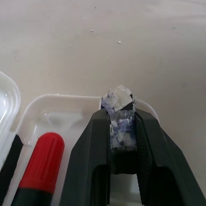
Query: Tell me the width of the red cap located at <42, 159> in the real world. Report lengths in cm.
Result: 1.8 cm.
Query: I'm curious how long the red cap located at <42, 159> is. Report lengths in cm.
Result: 3.4 cm.
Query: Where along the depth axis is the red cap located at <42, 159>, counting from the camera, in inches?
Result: 4.0 in.
